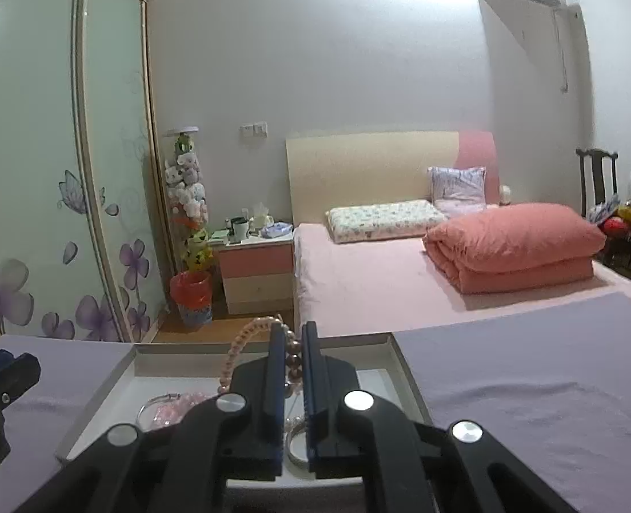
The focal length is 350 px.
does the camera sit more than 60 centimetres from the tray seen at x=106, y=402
No
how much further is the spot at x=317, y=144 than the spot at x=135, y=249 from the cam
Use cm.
34 centimetres
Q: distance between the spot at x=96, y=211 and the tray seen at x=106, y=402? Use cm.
137 centimetres
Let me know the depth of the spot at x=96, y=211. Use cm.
138 centimetres
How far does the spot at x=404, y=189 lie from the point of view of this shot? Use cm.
222 centimetres
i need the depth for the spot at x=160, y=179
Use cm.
211 centimetres
